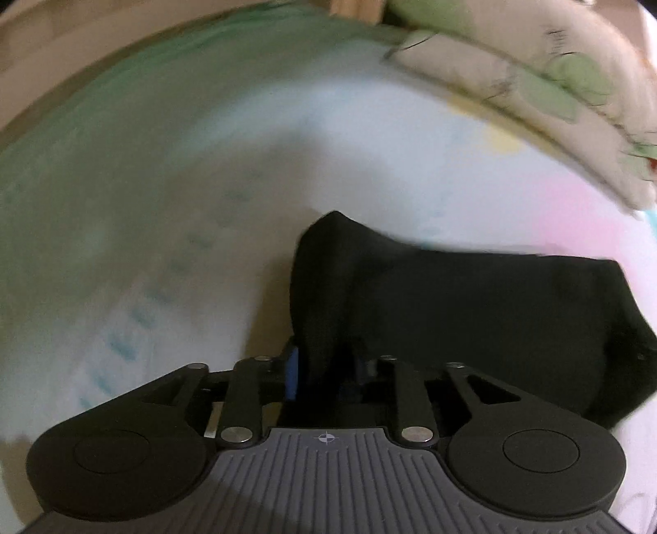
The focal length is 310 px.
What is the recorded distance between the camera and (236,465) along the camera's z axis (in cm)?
5.1

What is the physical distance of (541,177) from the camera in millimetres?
322

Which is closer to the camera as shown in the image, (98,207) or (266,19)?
(98,207)

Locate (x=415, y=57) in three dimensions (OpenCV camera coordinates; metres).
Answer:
(0.156, -0.372, 0.410)

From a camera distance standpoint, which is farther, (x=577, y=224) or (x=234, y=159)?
(x=577, y=224)

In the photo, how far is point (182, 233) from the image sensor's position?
0.656ft

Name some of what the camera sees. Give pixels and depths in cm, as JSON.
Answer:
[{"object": "bedsheet", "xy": [184, 185], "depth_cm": 22.4}, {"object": "black pants", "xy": [472, 312], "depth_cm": 16.9}]

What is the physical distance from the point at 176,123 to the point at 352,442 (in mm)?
334

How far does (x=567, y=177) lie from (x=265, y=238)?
1.510 ft

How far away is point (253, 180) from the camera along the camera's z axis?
0.235 m

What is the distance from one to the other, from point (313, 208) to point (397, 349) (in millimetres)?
125

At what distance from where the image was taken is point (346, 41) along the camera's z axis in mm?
492

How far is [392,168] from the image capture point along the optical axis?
268mm

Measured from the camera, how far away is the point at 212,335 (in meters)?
0.167

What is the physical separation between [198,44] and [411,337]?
58.5 centimetres

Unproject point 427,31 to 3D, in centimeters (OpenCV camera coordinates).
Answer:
(17.6, -41.6, 37.6)

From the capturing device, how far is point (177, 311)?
171mm

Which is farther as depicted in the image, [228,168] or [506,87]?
[506,87]
